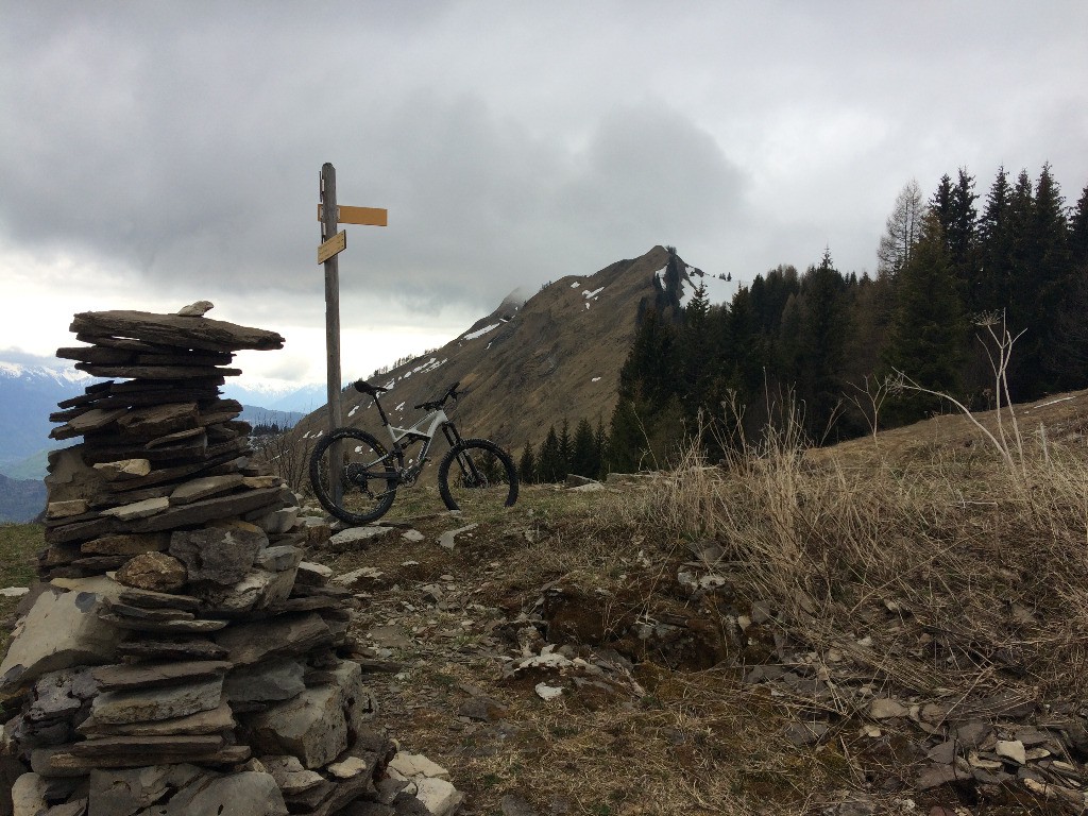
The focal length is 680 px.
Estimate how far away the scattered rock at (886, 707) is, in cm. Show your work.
Edge pixels: (869, 714), (908, 709)
Physical span ≈ 21.9 cm
Span in the image = √((908 - 869)² + (714 - 709)²) = 39 px
Distance from the camera = focal length × physical span / span in the image = 680 × 21.9 / 39 = 381.8 cm
